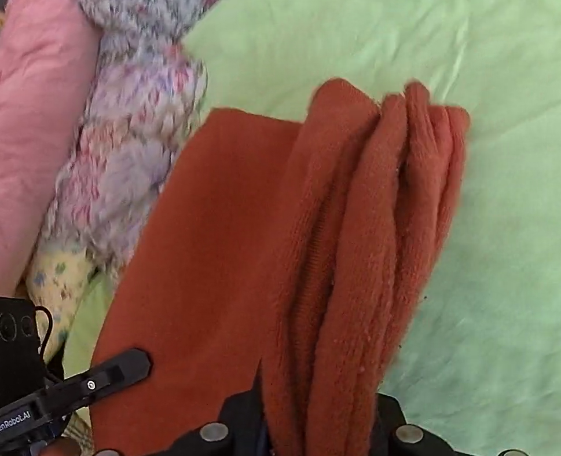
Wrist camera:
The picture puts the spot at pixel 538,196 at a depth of 13.0 cm.
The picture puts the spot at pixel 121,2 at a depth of 46.8 cm.
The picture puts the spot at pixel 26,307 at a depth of 23.1 cm.
